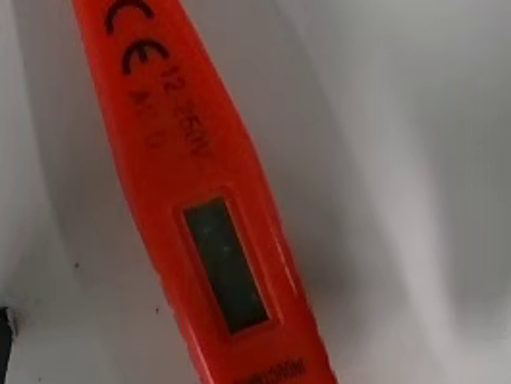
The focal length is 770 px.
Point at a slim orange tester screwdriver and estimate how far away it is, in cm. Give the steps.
Pixel: (203, 209)
Edge pixels: (131, 212), (258, 162)
Span in the image = sqrt((258 - 131)^2 + (212 - 162)^2) = 136 px
Physical span ≈ 1.6 cm
Distance from the camera = focal length * physical span / span in the image = 770 * 1.6 / 136 = 9.1 cm
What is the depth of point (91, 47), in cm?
8.6
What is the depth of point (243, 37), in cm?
9.5
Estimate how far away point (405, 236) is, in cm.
10.5
